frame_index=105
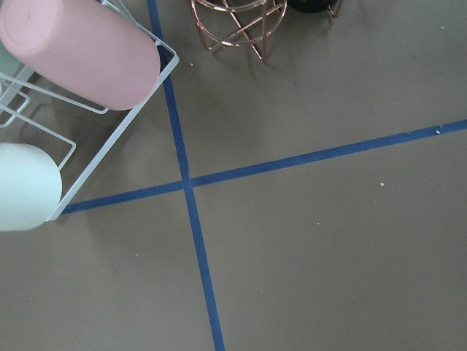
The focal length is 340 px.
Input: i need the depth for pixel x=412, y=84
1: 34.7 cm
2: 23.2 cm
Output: 1: 34.7 cm
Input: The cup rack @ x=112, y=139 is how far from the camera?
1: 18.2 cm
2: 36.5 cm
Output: 2: 36.5 cm
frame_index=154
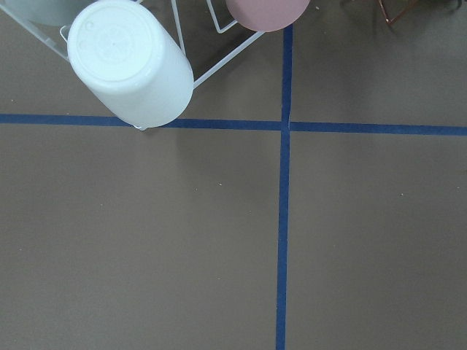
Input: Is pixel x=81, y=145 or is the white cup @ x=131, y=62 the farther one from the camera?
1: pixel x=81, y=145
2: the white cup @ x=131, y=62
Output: 1: pixel x=81, y=145
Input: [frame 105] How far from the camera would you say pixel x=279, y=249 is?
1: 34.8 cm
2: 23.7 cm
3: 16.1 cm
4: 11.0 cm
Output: 1: 34.8 cm
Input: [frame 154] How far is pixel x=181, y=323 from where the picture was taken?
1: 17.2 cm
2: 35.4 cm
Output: 2: 35.4 cm
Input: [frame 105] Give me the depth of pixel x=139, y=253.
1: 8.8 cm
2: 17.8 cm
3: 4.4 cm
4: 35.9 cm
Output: 4: 35.9 cm
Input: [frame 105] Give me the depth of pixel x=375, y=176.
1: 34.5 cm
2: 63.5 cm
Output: 1: 34.5 cm
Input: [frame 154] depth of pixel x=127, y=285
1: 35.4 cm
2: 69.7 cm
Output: 1: 35.4 cm
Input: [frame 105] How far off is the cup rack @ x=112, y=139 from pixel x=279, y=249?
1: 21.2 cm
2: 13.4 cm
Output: 1: 21.2 cm
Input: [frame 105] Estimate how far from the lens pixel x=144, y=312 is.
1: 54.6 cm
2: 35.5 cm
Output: 2: 35.5 cm
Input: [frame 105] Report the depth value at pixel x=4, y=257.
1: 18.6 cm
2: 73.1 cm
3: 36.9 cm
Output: 3: 36.9 cm
